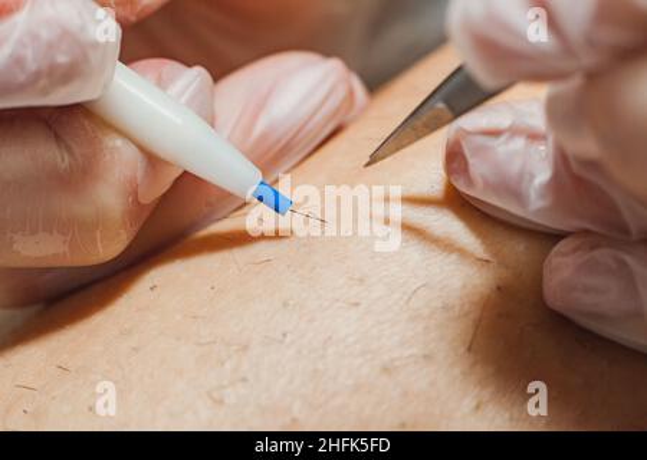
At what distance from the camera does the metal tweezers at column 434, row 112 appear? About 17.6 centimeters.
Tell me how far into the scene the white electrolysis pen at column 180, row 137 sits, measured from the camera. About 18.0 centimeters.
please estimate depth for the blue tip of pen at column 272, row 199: About 18.5 centimeters.
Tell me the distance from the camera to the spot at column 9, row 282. About 19.8 centimeters.
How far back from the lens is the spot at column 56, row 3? About 17.2 centimeters.
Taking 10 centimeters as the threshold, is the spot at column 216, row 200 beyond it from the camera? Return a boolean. True
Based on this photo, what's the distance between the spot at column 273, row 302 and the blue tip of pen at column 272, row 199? About 1.7 centimeters.
